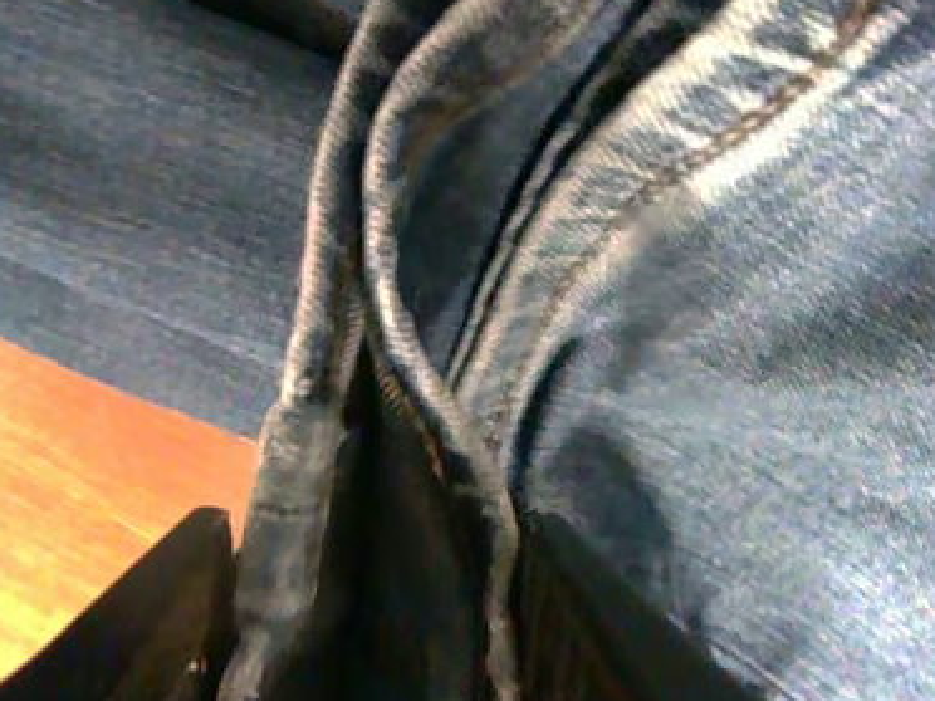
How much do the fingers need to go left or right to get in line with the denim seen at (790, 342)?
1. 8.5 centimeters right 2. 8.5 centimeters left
1
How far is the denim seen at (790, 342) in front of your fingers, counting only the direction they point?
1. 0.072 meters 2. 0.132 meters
1
